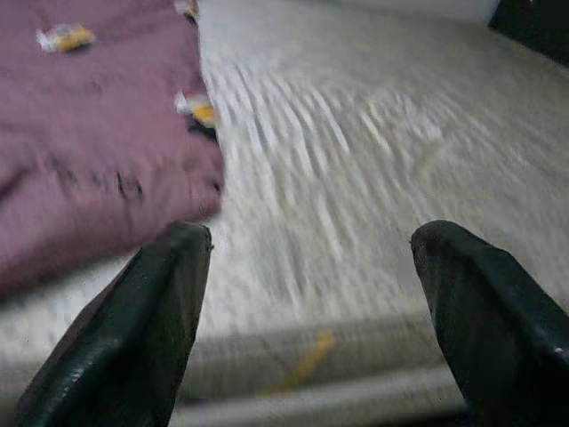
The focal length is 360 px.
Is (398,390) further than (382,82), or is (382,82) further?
(382,82)

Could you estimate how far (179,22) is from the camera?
82.6 cm

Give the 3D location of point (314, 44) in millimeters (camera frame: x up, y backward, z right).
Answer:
(436, -957, 77)

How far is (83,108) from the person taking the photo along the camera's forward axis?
19.35 inches

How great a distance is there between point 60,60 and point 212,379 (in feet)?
1.909

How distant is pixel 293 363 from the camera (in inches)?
12.45

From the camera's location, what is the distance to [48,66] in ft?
1.891

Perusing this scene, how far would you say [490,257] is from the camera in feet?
0.242

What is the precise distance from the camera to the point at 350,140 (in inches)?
23.44

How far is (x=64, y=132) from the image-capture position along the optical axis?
0.440 m

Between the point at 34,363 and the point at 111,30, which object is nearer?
the point at 34,363

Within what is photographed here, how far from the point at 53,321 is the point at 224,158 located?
281 millimetres

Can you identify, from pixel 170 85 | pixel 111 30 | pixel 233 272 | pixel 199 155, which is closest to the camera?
pixel 233 272

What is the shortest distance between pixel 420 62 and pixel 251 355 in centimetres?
96.1

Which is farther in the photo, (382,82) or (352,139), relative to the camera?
(382,82)

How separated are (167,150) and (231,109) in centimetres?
19.6

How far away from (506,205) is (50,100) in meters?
0.663

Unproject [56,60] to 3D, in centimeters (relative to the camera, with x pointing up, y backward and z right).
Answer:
(24.5, -59.5, -37.7)

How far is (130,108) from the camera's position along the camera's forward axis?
1.676 ft

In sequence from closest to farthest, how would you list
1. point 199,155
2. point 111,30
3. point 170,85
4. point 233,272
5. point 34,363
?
1. point 34,363
2. point 233,272
3. point 199,155
4. point 170,85
5. point 111,30

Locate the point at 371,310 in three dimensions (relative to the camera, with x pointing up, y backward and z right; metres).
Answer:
(-0.098, -0.351, 0.083)

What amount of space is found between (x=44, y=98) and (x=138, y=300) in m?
0.557

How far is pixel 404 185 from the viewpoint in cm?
52.4
